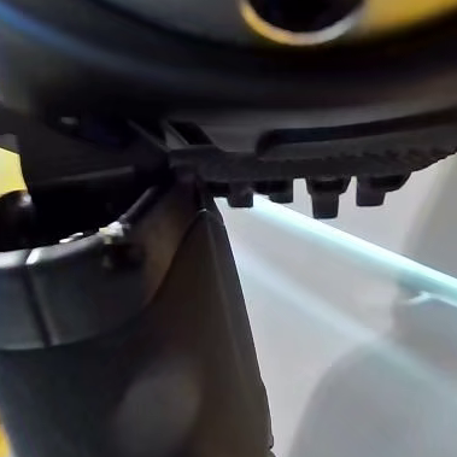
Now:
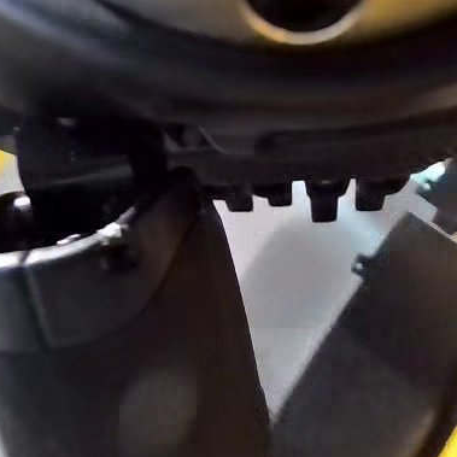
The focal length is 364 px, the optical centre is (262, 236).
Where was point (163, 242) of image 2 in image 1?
on the gripper
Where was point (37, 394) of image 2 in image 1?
on the gripper
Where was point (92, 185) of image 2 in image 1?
on the gripper
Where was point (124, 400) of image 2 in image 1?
on the gripper
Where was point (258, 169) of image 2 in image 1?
on the gripper
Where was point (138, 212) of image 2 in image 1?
on the gripper
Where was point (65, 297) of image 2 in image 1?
on the gripper
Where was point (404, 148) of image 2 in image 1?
on the gripper
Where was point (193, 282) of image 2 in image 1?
on the gripper
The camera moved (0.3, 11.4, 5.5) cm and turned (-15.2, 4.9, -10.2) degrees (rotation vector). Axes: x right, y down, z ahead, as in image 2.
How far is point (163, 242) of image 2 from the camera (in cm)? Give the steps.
Match in image 1: it moves with the camera, so can't triangulate
Depth by eye: about 6.1 cm
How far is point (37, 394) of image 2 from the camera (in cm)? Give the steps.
Match in image 1: it moves with the camera, so can't triangulate
Depth by eye: about 5.8 cm
